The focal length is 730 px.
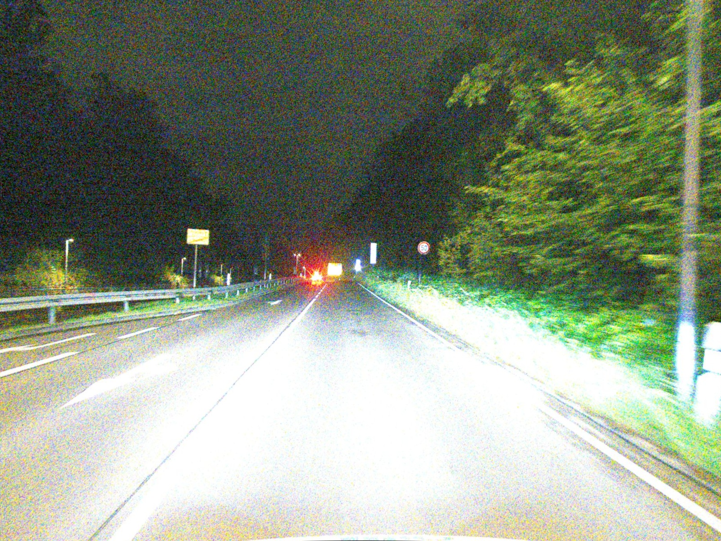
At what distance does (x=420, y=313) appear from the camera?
24.8m

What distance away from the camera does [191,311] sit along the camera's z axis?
27068 millimetres

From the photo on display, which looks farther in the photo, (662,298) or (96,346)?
(96,346)

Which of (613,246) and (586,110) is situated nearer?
(613,246)

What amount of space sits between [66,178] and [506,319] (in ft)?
187

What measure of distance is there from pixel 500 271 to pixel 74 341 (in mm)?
10127

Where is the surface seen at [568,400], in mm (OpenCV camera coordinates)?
(2467, 1471, 8666)

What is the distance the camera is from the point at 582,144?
14.7 meters

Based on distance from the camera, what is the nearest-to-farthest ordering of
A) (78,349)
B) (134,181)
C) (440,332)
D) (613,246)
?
(613,246) → (78,349) → (440,332) → (134,181)

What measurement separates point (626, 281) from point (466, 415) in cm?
536

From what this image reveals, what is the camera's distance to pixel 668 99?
12.2 m

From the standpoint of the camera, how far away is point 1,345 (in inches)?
609

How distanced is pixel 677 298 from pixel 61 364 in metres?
9.55

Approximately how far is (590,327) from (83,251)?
4962cm

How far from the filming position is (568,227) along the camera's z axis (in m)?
12.9

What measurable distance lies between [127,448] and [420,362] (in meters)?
6.81

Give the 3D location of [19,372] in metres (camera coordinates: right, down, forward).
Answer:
(-5.24, 1.49, 11.19)

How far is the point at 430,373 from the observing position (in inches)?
434

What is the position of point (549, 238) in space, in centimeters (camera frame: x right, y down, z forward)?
(395, -64, 1522)

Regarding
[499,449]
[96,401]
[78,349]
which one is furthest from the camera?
[78,349]

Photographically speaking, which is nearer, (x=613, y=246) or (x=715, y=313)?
(x=715, y=313)

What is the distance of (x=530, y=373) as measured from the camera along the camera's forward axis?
35.0 ft

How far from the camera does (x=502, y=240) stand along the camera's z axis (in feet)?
58.1
